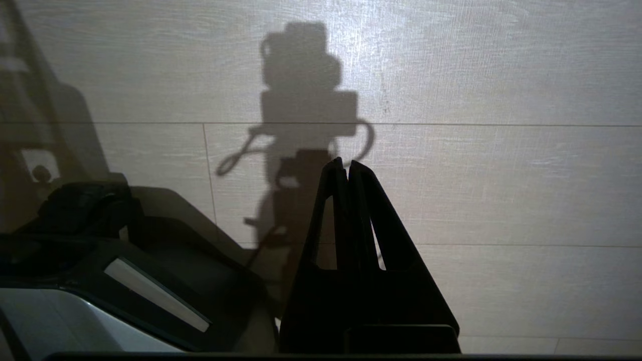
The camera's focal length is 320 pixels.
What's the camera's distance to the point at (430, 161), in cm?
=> 46.9 centimetres
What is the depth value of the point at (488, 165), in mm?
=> 470 millimetres
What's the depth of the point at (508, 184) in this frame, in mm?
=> 481 millimetres
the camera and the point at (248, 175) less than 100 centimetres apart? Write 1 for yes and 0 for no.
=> 1
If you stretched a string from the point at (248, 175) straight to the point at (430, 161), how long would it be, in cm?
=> 26.9 centimetres
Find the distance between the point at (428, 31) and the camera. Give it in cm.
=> 40.6 centimetres
